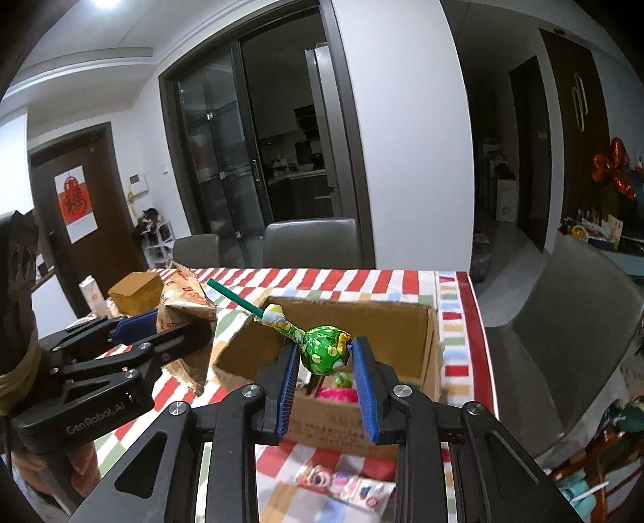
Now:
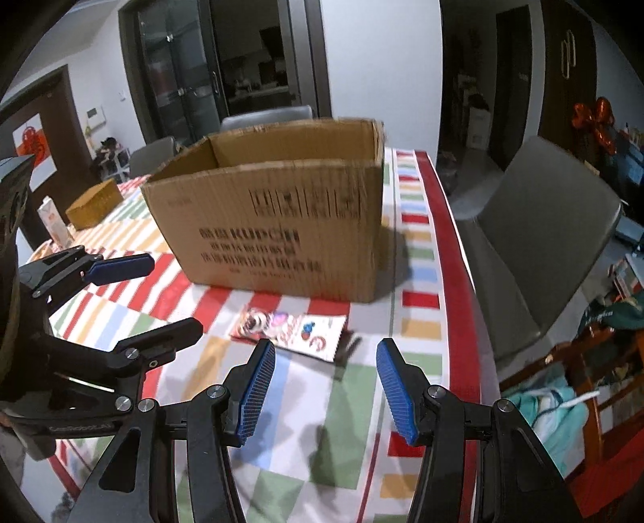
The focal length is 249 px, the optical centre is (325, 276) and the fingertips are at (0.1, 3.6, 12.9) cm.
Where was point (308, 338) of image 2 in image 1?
[365, 498]
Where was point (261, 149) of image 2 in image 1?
[320, 321]
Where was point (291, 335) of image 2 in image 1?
[351, 494]
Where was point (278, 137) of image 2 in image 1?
[337, 311]
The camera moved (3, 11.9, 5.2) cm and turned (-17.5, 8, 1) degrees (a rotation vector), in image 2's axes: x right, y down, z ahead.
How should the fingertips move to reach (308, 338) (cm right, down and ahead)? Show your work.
Same point in image 1: (365, 498)
Lens distortion: too large to triangulate
Depth: about 20.1 cm
Right of the camera: about -1.5 cm
Down from the camera: about 5.1 cm
From the fingertips = (right, down, depth) - fingertips = (-1.5, 5.1, 20.1) - (0.1, 3.6, 12.9) = (-1.6, 1.5, 7.2) cm
Between the fingers? no
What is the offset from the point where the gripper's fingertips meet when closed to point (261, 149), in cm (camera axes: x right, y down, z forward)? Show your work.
Same point in image 1: (320, 321)
Lens distortion: too large to triangulate
Depth: about 28.3 cm
Right of the camera: about -8.2 cm
Down from the camera: about -16.4 cm
From the fingertips = (right, down, depth) - fingertips = (-8.2, -16.4, 28.3) - (0.1, 3.6, 12.9) = (-8.3, -20.0, 15.4) cm
Between the fingers? no
